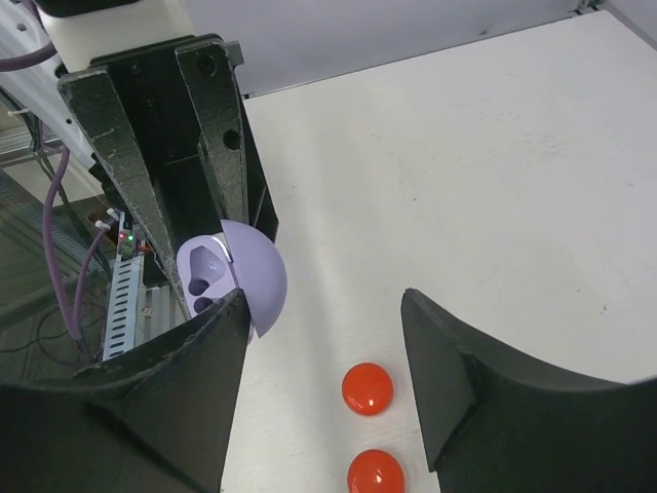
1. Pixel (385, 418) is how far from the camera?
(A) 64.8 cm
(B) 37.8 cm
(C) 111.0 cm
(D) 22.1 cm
(B) 37.8 cm
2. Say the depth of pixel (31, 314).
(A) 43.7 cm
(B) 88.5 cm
(B) 88.5 cm
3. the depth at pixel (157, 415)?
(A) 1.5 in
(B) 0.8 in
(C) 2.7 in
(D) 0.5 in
(C) 2.7 in
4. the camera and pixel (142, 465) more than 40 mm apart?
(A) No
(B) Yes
(B) Yes
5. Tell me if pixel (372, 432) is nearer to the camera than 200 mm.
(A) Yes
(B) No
(B) No
